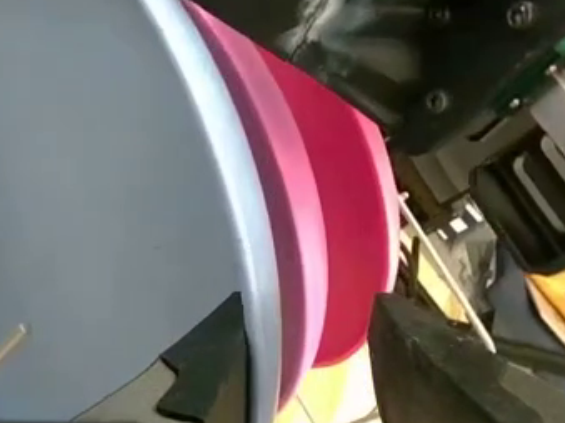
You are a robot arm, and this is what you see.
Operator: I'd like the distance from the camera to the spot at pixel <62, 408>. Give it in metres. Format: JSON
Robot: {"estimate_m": 0.151}
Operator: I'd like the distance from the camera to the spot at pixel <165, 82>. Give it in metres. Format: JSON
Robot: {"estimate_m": 0.107}
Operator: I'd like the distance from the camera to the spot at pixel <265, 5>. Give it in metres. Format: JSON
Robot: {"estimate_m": 0.101}
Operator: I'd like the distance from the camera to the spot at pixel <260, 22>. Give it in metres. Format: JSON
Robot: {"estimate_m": 0.103}
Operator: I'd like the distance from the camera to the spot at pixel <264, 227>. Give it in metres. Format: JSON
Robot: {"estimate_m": 0.092}
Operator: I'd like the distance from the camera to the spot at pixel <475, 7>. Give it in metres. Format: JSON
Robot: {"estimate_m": 0.109}
